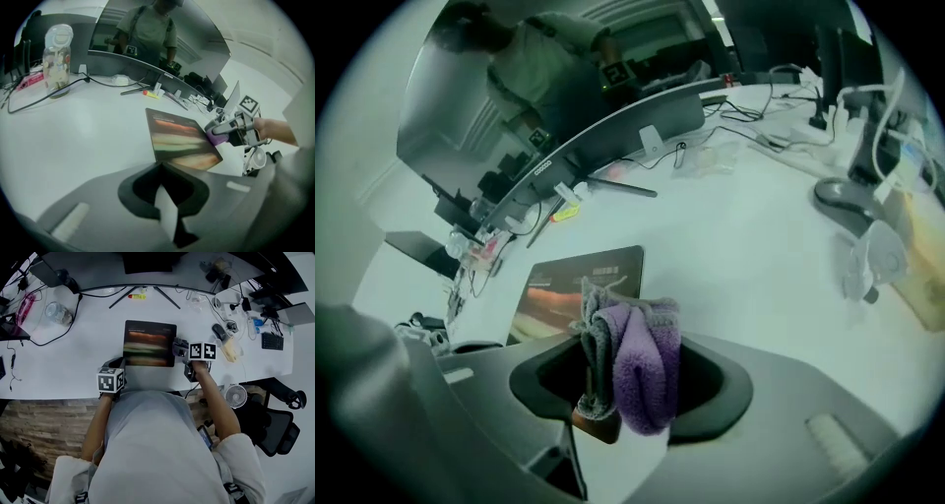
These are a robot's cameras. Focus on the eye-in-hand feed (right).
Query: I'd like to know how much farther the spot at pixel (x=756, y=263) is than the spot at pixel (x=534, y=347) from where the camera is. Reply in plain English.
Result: The range offset of the spot at pixel (x=756, y=263) beyond the spot at pixel (x=534, y=347) is 1.6 in.
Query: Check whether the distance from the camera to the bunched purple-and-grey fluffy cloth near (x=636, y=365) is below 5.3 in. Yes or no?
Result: yes
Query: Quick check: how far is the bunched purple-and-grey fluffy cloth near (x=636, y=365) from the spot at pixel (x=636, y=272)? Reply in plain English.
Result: The actual distance between the bunched purple-and-grey fluffy cloth near (x=636, y=365) and the spot at pixel (x=636, y=272) is close to 3.9 in.
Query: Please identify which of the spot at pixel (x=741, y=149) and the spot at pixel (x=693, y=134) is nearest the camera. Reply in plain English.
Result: Of the two, the spot at pixel (x=741, y=149) and the spot at pixel (x=693, y=134), the one nearest the camera is the spot at pixel (x=741, y=149).
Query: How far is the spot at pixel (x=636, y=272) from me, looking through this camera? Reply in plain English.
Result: In camera coordinates, the spot at pixel (x=636, y=272) has a depth of 6.1 in.
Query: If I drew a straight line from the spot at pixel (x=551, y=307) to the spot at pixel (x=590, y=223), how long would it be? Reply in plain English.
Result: The straight-line distance between the spot at pixel (x=551, y=307) and the spot at pixel (x=590, y=223) is 5.9 in.
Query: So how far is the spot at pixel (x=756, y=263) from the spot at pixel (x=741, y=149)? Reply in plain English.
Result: A straight line from the spot at pixel (x=756, y=263) to the spot at pixel (x=741, y=149) would be 8.0 in long.
